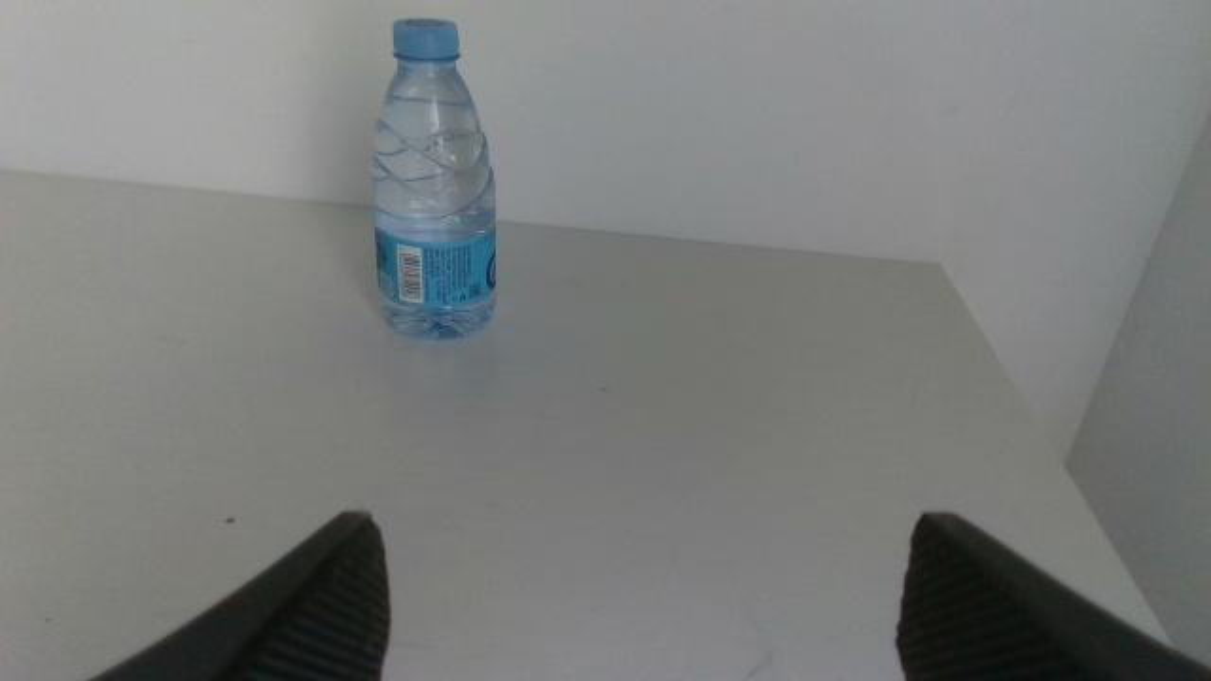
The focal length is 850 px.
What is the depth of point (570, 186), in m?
0.64
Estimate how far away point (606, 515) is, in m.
0.37
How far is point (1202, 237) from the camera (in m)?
0.58
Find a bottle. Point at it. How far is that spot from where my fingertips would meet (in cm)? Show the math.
Where the fingertips would meet: pixel (645, 575), depth ≈ 11.9 cm
Bottle: pixel (430, 169), depth ≈ 44.9 cm
Ahead = object depth − fingertip depth = 44.9 − 11.9 = 33.0 cm
Right of the fingertips ≈ -9.3 cm
Down from the fingertips ≈ -12.4 cm
Total distance = √(ahead² + right² + down²) = √(33.0² + (-9.3)² + (-12.4)²) = 36.5 cm
